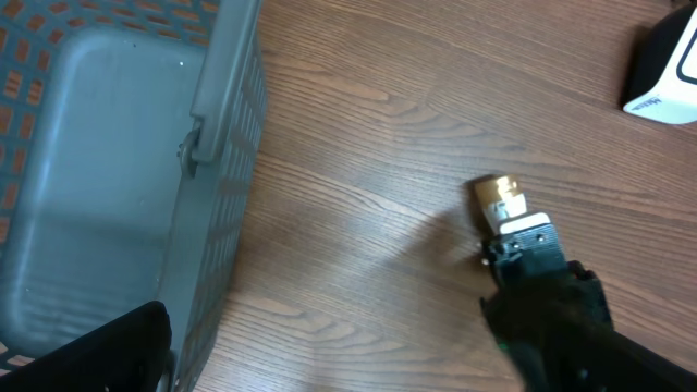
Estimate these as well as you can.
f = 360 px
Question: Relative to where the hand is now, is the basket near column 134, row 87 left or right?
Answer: left

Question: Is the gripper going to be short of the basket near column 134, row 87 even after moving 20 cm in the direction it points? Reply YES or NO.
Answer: YES

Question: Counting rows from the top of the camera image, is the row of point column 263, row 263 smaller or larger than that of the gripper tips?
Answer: smaller

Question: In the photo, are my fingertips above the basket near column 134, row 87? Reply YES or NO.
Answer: NO

